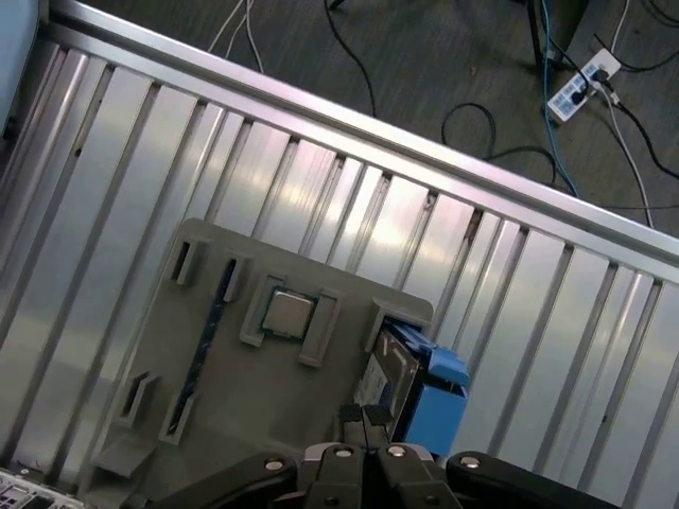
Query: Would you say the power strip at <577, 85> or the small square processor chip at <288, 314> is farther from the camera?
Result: power strip
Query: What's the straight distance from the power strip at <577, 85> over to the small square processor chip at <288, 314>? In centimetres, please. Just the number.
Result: 124.3
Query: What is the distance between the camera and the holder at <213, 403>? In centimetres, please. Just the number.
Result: 32.4
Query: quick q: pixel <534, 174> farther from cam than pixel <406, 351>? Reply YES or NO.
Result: YES
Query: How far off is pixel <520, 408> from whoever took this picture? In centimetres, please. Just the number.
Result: 33.9
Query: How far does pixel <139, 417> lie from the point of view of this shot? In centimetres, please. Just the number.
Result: 30.9
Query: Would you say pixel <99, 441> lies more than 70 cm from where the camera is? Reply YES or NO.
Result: NO
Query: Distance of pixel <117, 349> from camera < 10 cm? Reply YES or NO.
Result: NO
